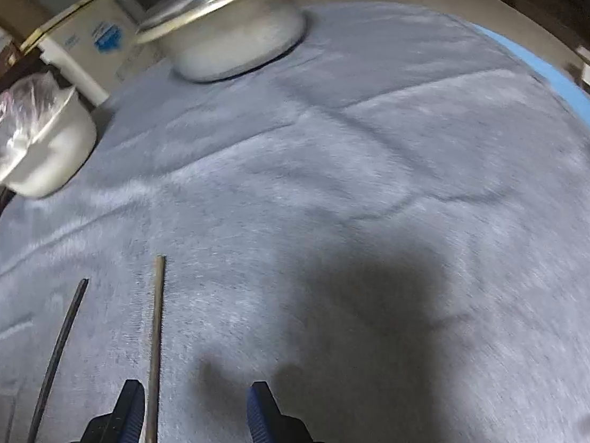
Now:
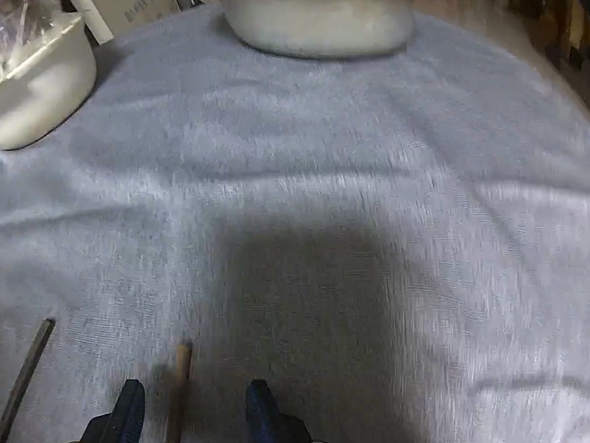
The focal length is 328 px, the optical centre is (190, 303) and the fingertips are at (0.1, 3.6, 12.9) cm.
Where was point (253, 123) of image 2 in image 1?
[196, 132]
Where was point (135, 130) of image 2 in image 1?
[127, 159]
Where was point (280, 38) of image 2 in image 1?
[208, 70]
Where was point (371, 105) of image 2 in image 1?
[270, 93]
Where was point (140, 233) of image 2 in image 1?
[135, 214]
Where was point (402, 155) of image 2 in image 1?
[287, 115]
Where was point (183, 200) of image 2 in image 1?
[157, 188]
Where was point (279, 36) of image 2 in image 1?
[207, 69]
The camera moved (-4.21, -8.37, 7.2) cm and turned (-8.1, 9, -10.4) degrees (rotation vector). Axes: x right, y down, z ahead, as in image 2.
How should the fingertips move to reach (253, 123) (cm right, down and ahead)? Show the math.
In image 1: (196, 132)
Lens distortion: large, but it has little effect on this depth
With the camera's turn undone = (196, 132) rotated by (8.1, -9, 10.4) degrees = (181, 67)
Parallax in x = 181 - 253 = -72 px
Pixels from centre = 181 - 190 = -9 px
Depth = (focal length × move right - pixels from centre × move ahead) / parallax = (328 × (-4.21) - (-9) × 7.2) / (-72) = (-1380.88 - (-64.8)) / (-72) = -1316.08 / (-72) = 18.3 cm
Right of the camera ≈ 4.0 cm
Down from the camera ≈ -11.4 cm
From the fingertips = (right, down, depth) - fingertips = (4.0, -11.4, 18.3) - (0.1, 3.6, 12.9) = (3.9, -15.0, 5.4) cm
Is that point where the fingertips would close? no
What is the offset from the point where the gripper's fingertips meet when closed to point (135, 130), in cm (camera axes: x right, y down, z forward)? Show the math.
In image 1: (127, 159)
Lens distortion: large, but it has little effect on this depth
With the camera's turn undone = (127, 159) rotated by (8.1, -9, 10.4) degrees = (100, 77)
Parallax in y = 77 - 130 = -53 px
Pixels from centre = 77 - 303 = -226 px
Depth = (focal length × move down - pixels from centre × move ahead) / parallax = (328 × (-8.37) - (-226) × 7.2) / (-53) = (-2745.36 - (-1627.2)) / (-53) = -1118.16 / (-53) = 21.1 cm
Right of the camera ≈ -4.0 cm
Down from the camera ≈ -12.5 cm
From the fingertips = (right, down, depth) - fingertips = (-4.0, -12.5, 21.1) - (0.1, 3.6, 12.9) = (-4.1, -16.1, 8.2) cm
Is that point where the fingertips would close? no
